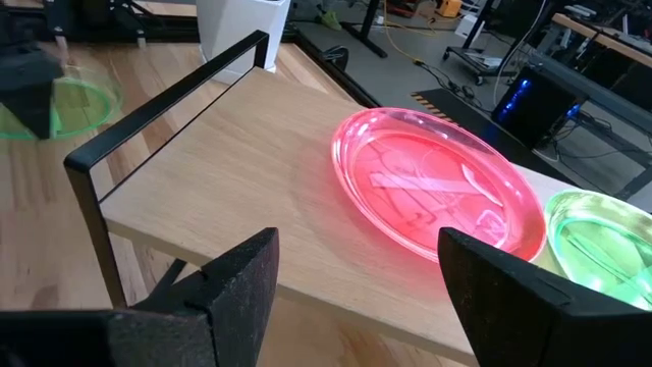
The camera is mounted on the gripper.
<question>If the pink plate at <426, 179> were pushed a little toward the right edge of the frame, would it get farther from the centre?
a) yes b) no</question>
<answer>a</answer>
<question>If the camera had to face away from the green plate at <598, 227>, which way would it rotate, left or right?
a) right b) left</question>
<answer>b</answer>
